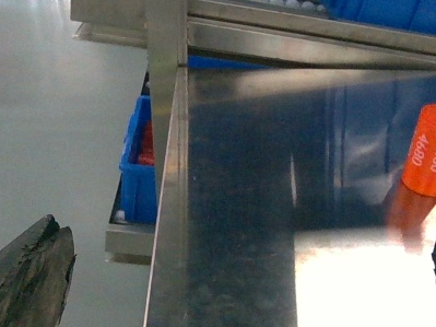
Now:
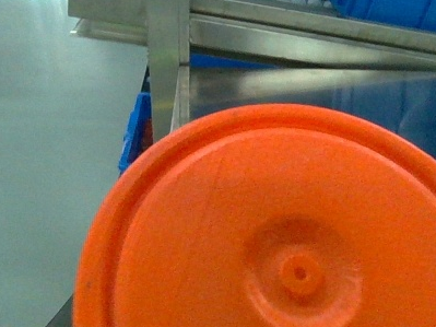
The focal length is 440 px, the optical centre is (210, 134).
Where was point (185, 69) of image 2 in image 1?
[183, 70]
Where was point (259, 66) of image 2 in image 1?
[255, 66]
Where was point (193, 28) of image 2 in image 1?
[191, 31]
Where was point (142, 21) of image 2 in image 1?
[142, 25]
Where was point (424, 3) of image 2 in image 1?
[413, 6]
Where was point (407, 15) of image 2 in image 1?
[396, 17]
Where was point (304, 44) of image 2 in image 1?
[297, 45]
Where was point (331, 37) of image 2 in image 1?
[323, 39]
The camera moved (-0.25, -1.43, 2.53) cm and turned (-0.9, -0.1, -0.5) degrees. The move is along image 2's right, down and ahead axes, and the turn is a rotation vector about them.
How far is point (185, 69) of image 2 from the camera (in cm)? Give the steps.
Match in image 1: (183, 70)
Lens distortion: small
Without the rotation = (183, 70) rotated by (0.9, 0.1, 0.5) degrees = (184, 63)
Disparity in y = 63 − 69 = -6 px, too small to triangulate
Depth by eye ≈ 69.4 cm
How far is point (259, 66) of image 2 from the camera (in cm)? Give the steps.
Match in image 1: (255, 66)
Lens distortion: small
Without the rotation = (255, 66) rotated by (0.9, 0.1, 0.5) degrees = (257, 59)
Disparity in y = 59 − 66 = -7 px, too small to triangulate
Depth by eye ≈ 73.8 cm
